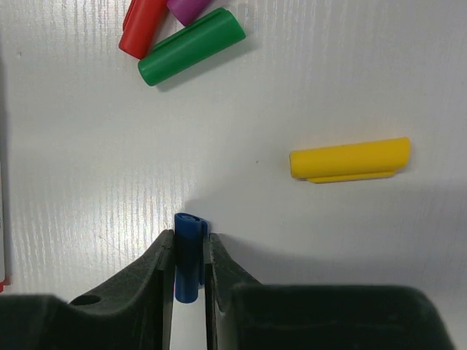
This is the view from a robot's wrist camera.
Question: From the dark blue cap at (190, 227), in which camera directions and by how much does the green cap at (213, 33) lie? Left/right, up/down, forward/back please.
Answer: right 0.9 centimetres / up 7.2 centimetres / back 2.4 centimetres

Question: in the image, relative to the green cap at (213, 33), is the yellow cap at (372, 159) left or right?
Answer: right

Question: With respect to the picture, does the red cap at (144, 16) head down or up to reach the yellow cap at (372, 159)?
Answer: down

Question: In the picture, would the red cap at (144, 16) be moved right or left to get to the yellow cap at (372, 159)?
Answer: right

